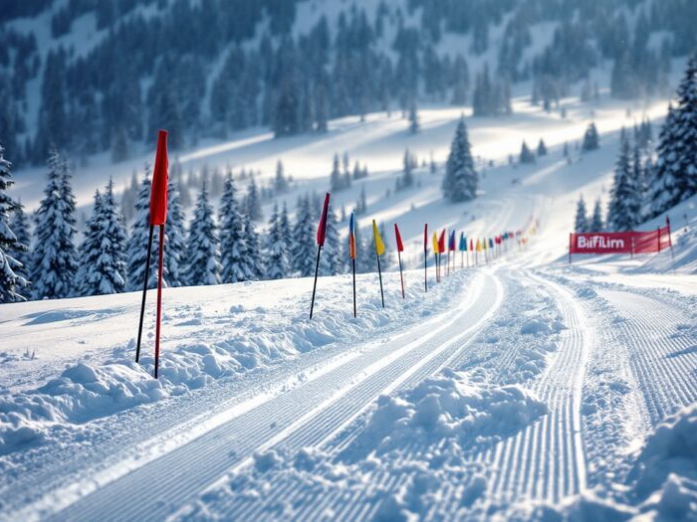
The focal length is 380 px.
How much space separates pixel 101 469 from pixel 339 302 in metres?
8.35

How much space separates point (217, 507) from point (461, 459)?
1.89m

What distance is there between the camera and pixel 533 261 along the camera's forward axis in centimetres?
4198

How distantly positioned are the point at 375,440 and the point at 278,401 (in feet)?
5.00

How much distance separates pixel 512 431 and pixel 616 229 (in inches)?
1857

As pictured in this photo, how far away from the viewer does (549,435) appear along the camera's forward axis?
3.45 meters

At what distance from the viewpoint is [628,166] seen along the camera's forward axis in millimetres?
40589

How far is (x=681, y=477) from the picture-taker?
2.59 m

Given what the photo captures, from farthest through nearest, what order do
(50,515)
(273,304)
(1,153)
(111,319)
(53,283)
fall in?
(53,283) → (1,153) → (273,304) → (111,319) → (50,515)

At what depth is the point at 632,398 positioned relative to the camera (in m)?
4.11

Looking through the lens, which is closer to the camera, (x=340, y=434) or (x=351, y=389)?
(x=340, y=434)

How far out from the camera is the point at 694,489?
248 centimetres

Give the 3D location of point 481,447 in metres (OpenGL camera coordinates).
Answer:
(1.17, -1.64, -3.31)

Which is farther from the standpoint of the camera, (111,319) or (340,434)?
(111,319)

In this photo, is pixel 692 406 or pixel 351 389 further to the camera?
pixel 351 389

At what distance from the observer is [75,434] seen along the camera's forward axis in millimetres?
3772

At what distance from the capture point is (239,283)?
54.5 ft

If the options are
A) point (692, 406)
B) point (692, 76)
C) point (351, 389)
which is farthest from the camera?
point (692, 76)

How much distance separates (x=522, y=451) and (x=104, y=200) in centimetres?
2989

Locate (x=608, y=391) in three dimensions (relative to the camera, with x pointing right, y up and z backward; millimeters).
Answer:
(3025, -1517, -4354)

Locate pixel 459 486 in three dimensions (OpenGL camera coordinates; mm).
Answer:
(816, -1661, -2776)

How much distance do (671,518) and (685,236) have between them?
27472mm

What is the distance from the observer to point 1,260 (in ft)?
46.9
